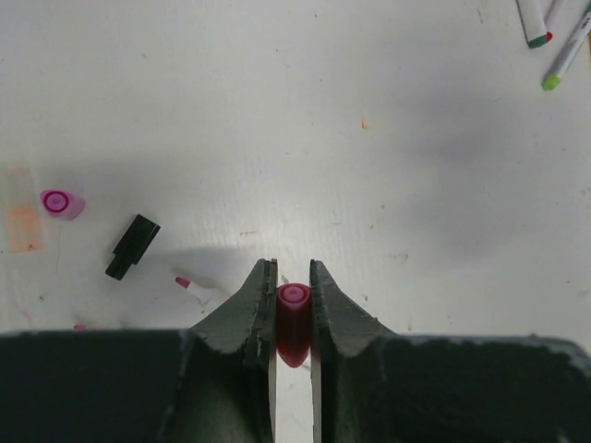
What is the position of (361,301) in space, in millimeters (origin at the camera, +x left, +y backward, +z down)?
(-43, -240, 50)

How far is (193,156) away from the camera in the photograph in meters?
0.201

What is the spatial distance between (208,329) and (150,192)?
0.134 m

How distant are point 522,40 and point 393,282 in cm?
24.1

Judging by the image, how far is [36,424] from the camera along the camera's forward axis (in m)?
0.029

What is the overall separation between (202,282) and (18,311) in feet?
0.281

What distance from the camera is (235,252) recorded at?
0.685 ft

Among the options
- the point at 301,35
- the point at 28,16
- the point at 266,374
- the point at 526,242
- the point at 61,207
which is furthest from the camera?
the point at 526,242

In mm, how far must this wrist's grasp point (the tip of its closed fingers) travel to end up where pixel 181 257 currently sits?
79

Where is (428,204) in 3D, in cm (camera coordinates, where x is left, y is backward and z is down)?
(-9.7, -26.3, -1.5)

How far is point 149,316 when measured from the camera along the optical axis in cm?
19.0

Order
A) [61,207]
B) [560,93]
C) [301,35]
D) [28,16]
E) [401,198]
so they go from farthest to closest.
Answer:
[560,93] → [401,198] → [301,35] → [28,16] → [61,207]

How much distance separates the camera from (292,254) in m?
0.222

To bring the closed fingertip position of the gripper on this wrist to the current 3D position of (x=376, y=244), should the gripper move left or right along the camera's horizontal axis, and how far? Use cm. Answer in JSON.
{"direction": "right", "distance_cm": 5.4}

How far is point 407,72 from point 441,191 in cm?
9.0

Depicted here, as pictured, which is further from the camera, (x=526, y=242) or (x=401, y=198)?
(x=526, y=242)

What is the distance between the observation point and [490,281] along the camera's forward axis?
0.933 ft

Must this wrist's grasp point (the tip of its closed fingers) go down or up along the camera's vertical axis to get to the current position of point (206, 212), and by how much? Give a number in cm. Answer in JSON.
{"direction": "up", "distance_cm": 2.5}

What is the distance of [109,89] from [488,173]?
272 millimetres

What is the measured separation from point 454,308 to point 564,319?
13.0cm

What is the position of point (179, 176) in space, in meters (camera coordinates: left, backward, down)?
(0.064, -0.198, -0.027)

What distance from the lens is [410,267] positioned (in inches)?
10.05

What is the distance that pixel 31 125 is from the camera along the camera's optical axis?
17.3cm

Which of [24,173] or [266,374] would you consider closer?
[266,374]

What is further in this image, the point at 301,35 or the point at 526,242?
the point at 526,242

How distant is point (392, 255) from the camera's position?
0.250 meters

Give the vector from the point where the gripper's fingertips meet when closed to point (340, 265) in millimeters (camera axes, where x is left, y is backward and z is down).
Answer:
(-29, -85, 8)
